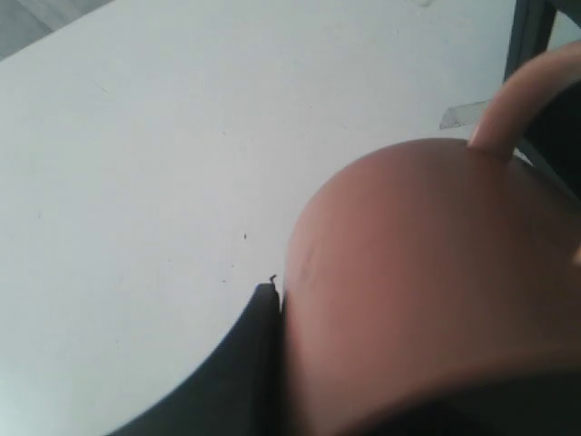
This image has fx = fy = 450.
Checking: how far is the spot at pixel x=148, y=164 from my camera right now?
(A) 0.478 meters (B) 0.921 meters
A
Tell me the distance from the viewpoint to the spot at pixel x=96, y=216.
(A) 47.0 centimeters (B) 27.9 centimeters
A
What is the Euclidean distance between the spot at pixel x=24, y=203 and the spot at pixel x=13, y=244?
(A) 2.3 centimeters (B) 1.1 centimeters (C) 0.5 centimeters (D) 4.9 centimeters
D
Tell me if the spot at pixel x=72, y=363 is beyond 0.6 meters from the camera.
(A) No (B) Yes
A
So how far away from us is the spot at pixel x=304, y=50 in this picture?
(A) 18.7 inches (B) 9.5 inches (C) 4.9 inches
A
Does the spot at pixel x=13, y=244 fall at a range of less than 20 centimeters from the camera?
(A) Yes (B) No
B
